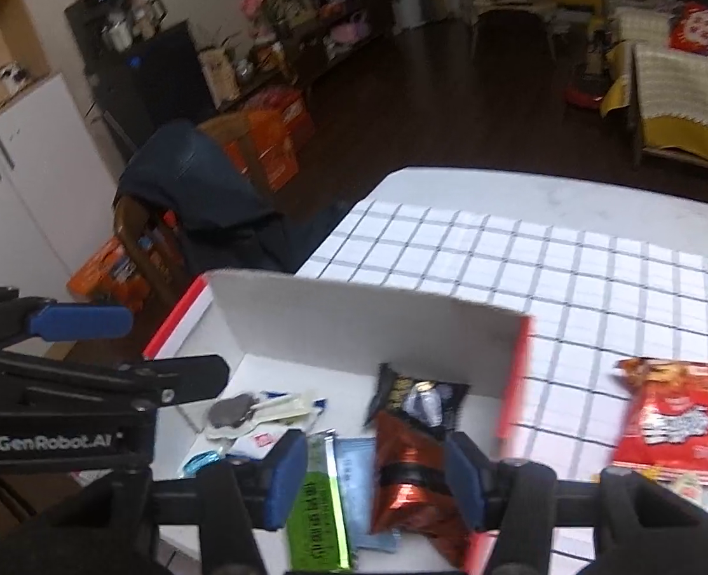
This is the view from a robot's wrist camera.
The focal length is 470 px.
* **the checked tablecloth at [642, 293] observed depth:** 42 cm.
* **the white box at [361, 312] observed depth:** 37 cm.
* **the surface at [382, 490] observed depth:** 27 cm.
